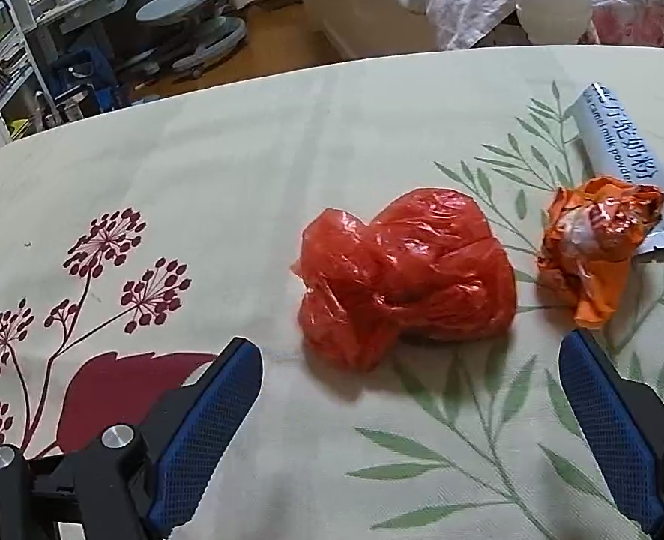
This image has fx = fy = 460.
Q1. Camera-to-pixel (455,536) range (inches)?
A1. around 4.6 inches

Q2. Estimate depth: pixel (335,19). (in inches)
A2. around 62.5 inches

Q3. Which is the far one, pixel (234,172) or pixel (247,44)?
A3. pixel (247,44)

